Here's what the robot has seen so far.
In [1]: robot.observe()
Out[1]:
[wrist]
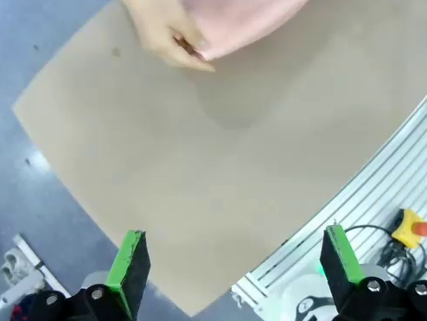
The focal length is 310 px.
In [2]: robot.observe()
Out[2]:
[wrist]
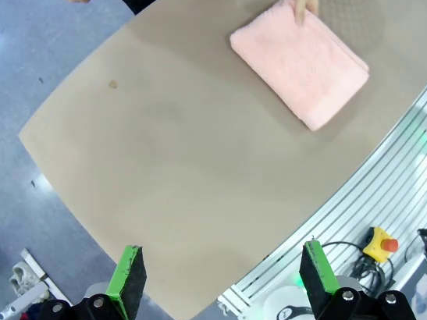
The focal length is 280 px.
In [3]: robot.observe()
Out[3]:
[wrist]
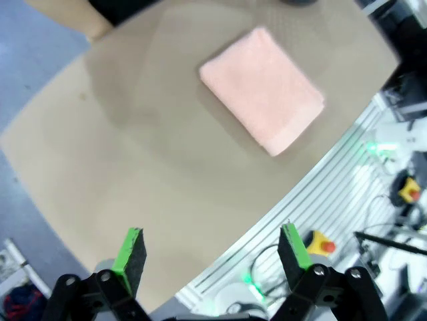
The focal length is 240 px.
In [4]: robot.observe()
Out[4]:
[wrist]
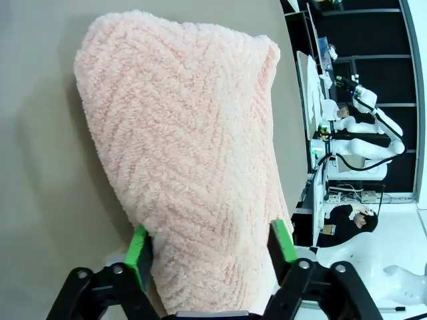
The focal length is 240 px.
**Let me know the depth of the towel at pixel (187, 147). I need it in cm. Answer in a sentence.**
The distance from the camera to the towel at pixel (187, 147) is 12.2 cm.

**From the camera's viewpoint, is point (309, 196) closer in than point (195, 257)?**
Nope.

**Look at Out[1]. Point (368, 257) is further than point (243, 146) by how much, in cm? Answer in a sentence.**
Measured from the camera, point (368, 257) sits behind point (243, 146) by 14.9 cm.

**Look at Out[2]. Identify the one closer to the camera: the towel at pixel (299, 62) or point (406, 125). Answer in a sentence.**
Between the towel at pixel (299, 62) and point (406, 125), the lens is nearest to the towel at pixel (299, 62).

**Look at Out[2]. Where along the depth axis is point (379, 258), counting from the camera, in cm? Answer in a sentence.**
The depth of point (379, 258) is 65.9 cm.

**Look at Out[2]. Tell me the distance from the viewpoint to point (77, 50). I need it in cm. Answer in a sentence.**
Relative to the camera, point (77, 50) sits at a depth of 148.4 cm.

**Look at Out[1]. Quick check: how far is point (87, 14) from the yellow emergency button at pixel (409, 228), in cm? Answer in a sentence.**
A string stretched from point (87, 14) to the yellow emergency button at pixel (409, 228) would measure 170.3 cm.

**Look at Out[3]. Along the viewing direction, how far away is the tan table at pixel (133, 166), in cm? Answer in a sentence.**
The depth of the tan table at pixel (133, 166) is 51.8 cm.

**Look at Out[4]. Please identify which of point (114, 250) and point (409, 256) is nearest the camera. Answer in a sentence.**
Between point (114, 250) and point (409, 256), the one more in the foreground is point (114, 250).

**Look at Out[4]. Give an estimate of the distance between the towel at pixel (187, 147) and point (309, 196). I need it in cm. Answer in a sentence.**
The distance from the towel at pixel (187, 147) to point (309, 196) is 191.9 cm.

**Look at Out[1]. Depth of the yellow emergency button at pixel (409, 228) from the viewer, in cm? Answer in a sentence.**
Relative to the camera, the yellow emergency button at pixel (409, 228) sits at a depth of 66.1 cm.

